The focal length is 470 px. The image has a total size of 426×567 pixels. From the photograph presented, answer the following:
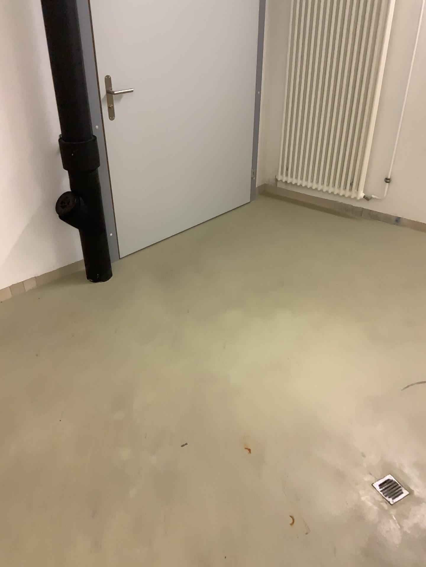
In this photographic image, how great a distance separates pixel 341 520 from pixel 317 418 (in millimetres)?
432

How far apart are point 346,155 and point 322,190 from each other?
0.35 m

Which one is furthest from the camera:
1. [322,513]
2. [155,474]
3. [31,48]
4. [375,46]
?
[375,46]

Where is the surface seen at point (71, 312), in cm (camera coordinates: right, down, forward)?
(-76, 19, 256)

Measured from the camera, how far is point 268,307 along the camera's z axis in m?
2.60

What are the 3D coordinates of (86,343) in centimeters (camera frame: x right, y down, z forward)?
(-62, 32, 233)

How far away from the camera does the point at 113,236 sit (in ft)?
9.66

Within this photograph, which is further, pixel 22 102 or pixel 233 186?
pixel 233 186

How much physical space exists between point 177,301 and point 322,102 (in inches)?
73.0

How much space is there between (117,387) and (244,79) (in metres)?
2.37

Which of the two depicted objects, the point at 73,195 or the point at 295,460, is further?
the point at 73,195

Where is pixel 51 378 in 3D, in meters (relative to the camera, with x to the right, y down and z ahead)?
(-0.72, 0.45, 2.12)

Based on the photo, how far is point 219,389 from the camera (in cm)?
206

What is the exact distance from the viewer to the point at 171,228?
3320 mm

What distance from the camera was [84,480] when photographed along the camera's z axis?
167 cm

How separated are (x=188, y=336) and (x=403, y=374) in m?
1.02

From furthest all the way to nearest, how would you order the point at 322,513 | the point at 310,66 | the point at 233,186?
1. the point at 233,186
2. the point at 310,66
3. the point at 322,513

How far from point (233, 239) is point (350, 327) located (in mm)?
1174

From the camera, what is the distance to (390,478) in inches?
66.5

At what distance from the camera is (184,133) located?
10.2ft

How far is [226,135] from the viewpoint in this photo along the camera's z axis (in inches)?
135

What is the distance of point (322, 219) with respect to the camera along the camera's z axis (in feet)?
11.9
